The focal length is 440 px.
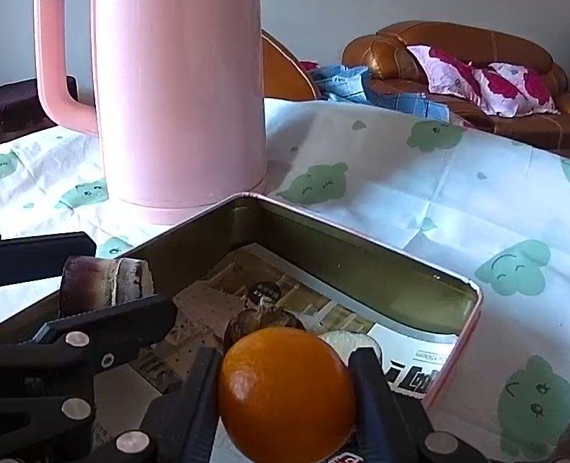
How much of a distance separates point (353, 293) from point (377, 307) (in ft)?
0.05

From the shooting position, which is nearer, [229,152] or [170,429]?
[170,429]

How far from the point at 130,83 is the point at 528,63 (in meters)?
3.35

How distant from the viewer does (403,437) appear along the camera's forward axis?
3.06 inches

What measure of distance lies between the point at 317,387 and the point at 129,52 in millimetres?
259

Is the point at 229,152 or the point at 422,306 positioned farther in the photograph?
the point at 229,152

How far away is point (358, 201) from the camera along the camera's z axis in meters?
0.34

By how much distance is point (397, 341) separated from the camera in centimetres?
21.3

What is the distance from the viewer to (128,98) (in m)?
0.28

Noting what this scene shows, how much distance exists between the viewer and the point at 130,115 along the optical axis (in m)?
0.29

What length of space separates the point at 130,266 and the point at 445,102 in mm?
2055

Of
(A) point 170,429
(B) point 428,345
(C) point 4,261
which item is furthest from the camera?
(B) point 428,345

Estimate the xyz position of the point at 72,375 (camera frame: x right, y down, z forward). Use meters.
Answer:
(-0.056, 0.038, 0.100)

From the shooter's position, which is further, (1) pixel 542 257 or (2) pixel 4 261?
(1) pixel 542 257

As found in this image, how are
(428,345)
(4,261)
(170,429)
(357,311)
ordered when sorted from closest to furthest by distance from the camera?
1. (170,429)
2. (4,261)
3. (428,345)
4. (357,311)

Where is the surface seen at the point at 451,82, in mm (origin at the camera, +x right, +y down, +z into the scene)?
(889, -808, 2110)

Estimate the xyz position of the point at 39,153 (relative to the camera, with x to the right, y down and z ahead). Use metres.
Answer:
(-0.247, -0.080, 0.381)

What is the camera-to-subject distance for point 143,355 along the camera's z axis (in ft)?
0.65

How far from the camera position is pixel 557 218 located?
0.926 feet

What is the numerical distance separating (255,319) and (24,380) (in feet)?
0.38

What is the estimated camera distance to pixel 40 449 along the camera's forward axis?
0.07 m

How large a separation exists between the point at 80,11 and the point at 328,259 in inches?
81.75

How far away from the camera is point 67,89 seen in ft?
1.06
